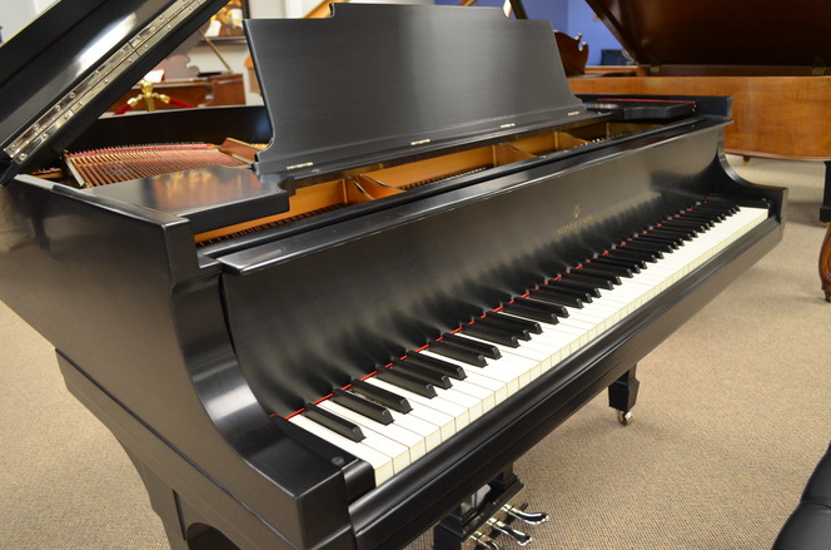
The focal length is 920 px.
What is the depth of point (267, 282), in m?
1.64
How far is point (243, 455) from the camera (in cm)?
150.2
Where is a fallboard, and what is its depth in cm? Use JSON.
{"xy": [436, 263], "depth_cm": 191.2}
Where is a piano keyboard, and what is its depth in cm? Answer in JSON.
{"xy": [514, 342], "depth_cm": 191.2}
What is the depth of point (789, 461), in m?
2.72
